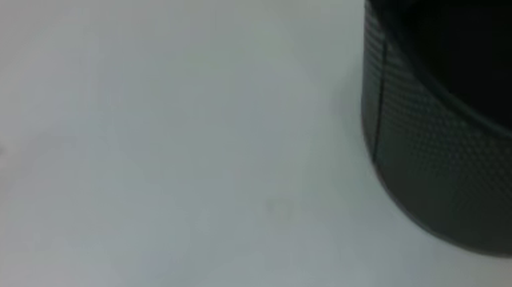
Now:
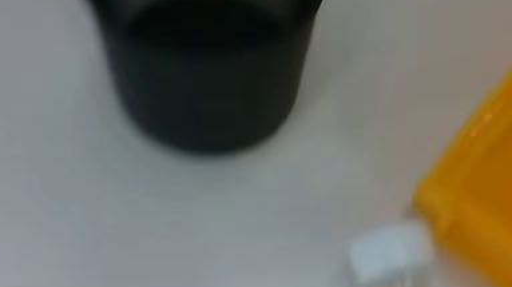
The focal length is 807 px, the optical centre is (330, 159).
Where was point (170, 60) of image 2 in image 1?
out of view
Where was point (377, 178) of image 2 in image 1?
out of view
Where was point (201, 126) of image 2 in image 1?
out of view
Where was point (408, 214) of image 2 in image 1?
out of view
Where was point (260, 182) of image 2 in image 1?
out of view
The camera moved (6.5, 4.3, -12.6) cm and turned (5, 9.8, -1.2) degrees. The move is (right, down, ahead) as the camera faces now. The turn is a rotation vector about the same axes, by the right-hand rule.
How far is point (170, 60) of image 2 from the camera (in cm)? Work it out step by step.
Match in image 1: out of view, so can't triangulate
Depth ≈ 24.5 cm
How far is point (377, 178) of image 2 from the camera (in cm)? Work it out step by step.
Match in image 1: out of view, so can't triangulate
Depth ≈ 34.7 cm
